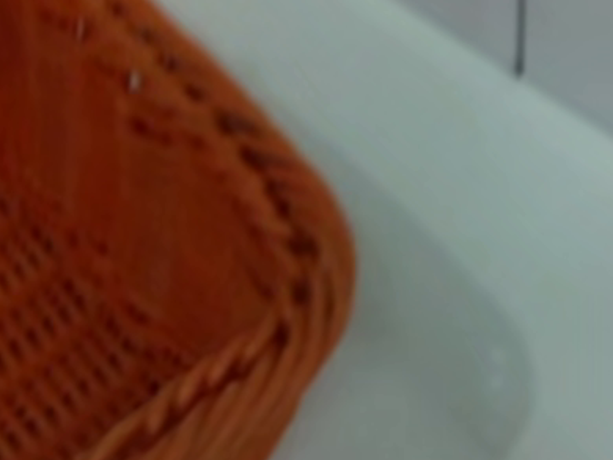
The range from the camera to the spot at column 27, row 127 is 28.8 centimeters.
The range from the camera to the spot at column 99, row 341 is 26.9 centimeters.
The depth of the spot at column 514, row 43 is 30.7 centimeters.
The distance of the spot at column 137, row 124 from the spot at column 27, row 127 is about 6.8 centimeters.
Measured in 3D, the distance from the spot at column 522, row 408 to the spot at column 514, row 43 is 12.4 centimeters.
